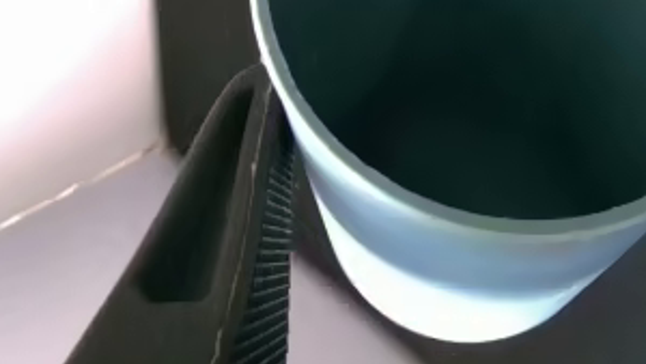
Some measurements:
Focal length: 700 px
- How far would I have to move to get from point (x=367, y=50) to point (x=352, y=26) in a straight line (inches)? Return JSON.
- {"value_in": 0.4}
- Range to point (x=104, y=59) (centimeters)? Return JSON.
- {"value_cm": 52.8}
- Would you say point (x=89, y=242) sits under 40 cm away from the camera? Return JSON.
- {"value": false}
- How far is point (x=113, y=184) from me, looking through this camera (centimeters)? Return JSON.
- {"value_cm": 59.6}
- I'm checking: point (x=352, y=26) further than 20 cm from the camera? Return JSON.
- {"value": false}
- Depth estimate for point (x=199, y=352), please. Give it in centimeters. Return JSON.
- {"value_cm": 7.9}
